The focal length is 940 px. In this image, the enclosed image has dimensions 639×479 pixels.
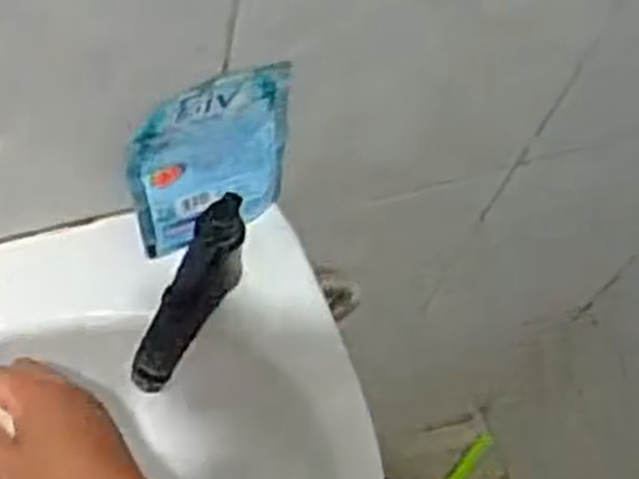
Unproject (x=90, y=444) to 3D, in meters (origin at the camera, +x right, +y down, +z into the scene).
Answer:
(-0.111, 0.098, 0.440)

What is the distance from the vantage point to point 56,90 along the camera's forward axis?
0.478m

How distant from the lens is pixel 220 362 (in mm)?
603

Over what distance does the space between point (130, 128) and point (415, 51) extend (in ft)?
0.559

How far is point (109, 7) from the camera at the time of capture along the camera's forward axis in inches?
17.27

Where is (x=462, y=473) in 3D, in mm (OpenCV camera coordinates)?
(199, 342, 1443)

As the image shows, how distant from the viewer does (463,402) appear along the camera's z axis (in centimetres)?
147.0

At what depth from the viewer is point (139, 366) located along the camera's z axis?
1.589ft

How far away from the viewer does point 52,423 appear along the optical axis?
435 millimetres

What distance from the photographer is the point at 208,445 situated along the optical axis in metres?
0.606

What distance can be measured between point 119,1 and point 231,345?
0.245 metres

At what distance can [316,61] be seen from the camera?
526 mm

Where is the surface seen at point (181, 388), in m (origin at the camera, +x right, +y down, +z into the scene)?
(-0.094, 0.099, 0.620)

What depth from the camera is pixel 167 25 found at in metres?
0.461

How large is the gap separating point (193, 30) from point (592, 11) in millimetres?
260
